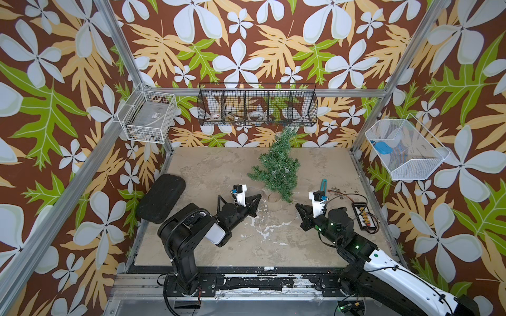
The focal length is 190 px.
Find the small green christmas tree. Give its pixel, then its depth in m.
(277, 172), 0.784 m
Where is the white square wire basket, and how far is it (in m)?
(148, 115), 0.875 m
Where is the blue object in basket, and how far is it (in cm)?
(382, 147), 88.1 cm
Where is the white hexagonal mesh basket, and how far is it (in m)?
(415, 153), 0.800 m
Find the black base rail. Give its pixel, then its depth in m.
(312, 281), 0.772 m
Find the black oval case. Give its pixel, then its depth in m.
(157, 203), 0.911 m
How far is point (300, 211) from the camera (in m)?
0.746
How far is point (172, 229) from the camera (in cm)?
46.3
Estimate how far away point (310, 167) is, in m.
1.160
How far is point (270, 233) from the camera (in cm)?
89.5
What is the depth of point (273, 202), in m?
0.981
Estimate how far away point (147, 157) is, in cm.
103.1
